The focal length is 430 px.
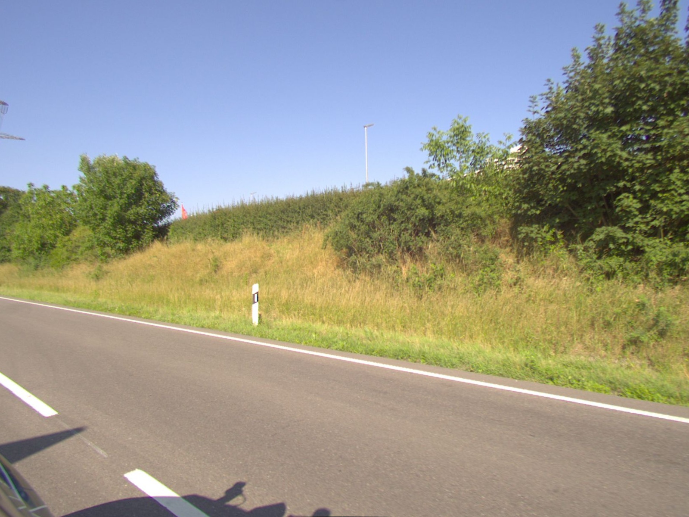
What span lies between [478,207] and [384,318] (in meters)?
3.64

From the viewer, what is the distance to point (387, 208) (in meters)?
12.4

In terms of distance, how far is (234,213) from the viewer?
23.4 metres

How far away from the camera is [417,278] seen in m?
11.3

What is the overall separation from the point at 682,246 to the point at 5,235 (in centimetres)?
5108

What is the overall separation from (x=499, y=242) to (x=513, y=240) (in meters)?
0.60

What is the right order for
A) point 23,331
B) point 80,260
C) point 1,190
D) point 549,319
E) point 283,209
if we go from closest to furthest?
point 549,319, point 23,331, point 283,209, point 80,260, point 1,190

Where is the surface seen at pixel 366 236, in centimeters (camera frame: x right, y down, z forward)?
(65, -64, 1266)

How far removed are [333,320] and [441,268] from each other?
9.87 feet

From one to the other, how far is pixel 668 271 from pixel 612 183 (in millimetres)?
3004

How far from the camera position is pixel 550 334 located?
25.9ft

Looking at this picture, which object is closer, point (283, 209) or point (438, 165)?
point (438, 165)

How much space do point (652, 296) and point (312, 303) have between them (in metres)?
7.34

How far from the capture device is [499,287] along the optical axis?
943cm

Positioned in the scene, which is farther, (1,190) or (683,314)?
(1,190)

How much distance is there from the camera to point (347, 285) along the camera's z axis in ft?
40.6

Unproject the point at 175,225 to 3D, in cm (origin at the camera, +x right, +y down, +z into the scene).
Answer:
(-1106, -212, 2815)

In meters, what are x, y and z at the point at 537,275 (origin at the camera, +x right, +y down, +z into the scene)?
(4.50, 0.39, 10.01)

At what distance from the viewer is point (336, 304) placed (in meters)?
10.8

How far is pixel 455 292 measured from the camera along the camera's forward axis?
1019 cm

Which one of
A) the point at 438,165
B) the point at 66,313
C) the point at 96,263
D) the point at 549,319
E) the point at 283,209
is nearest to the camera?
the point at 549,319

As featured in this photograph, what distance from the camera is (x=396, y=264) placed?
41.0ft

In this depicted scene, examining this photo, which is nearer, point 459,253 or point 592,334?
point 592,334
